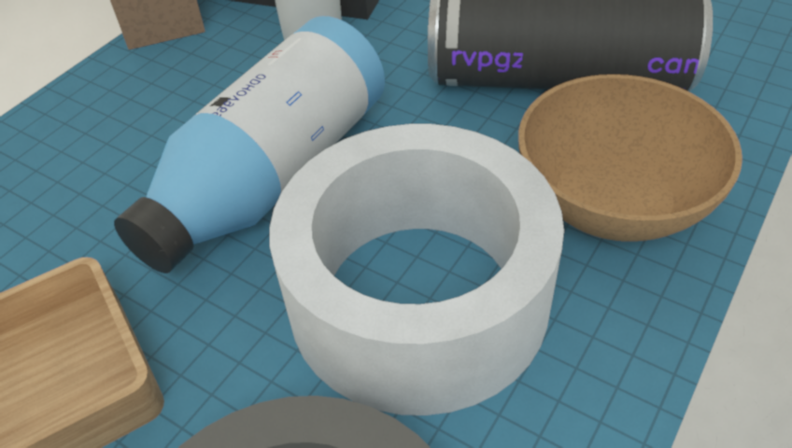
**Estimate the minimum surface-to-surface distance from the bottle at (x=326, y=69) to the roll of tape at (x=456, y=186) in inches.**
0.8

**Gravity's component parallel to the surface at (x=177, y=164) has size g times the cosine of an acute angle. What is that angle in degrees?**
65

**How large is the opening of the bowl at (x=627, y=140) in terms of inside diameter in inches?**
3.4

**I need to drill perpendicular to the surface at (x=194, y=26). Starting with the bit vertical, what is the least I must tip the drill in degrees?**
90

